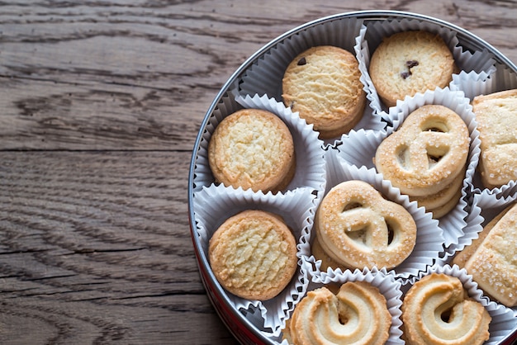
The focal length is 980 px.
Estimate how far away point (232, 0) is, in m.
0.62
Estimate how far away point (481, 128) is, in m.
0.52
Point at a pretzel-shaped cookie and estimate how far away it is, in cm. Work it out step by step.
Position in the image: (364, 227)
Edge pixels: (320, 207), (412, 249)
Size in the image = sqrt((412 - 320)**2 + (249 - 207)**2) = 101 px
Physical size ~ 5.2 cm
Distance from the camera = focal length * physical size / size in the image = 980 * 5.2 / 101 = 50.5 cm
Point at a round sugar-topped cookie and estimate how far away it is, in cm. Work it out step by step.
Position in the image: (325, 89)
Edge pixels: (306, 50), (345, 131)
Size in the image = sqrt((345 - 306)**2 + (131 - 50)**2) = 90 px
Physical size ~ 5.0 cm
Distance from the camera = focal length * physical size / size in the image = 980 * 5.0 / 90 = 54.4 cm
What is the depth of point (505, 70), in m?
0.53
